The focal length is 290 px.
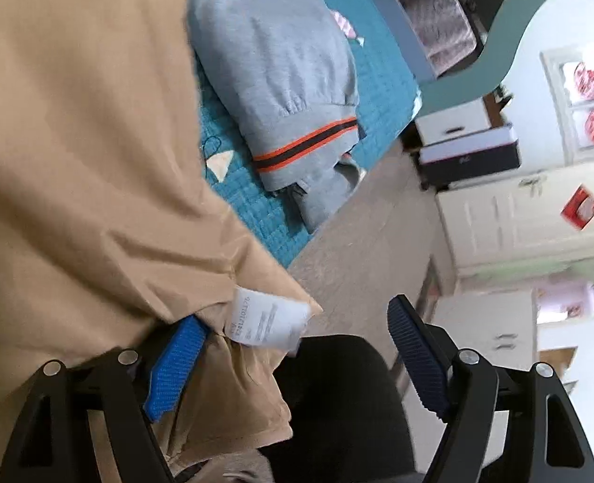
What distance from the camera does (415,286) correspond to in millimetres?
1720

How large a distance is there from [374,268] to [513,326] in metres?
0.969

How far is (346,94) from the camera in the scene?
11.86 inches

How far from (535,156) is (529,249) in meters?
0.789

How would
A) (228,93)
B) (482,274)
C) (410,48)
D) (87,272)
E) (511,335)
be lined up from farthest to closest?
1. (482,274)
2. (511,335)
3. (410,48)
4. (228,93)
5. (87,272)

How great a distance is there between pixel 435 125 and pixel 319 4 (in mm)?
1524

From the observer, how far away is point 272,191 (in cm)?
27.1

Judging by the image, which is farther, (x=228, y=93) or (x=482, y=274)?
(x=482, y=274)

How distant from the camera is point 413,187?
1.852 metres

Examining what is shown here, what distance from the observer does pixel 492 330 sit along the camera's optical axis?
1402 mm

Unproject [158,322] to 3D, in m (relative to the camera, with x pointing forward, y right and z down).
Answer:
(0.091, -0.049, 0.029)

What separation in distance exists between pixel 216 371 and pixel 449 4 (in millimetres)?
1001

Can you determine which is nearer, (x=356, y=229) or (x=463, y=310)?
(x=356, y=229)

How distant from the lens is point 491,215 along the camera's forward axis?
6.298 ft

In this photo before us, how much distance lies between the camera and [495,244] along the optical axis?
6.711ft

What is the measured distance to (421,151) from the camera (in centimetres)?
170.4

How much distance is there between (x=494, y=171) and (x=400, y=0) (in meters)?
1.330

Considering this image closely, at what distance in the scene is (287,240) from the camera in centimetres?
28.6

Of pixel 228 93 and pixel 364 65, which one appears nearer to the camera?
pixel 228 93

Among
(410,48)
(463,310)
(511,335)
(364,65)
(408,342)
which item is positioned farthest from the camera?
(463,310)

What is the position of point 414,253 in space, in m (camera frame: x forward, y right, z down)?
(1.763, 0.758, 0.080)

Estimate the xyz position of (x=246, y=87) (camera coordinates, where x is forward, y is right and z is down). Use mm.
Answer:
(222, -44, -132)

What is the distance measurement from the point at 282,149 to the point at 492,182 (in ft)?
6.991
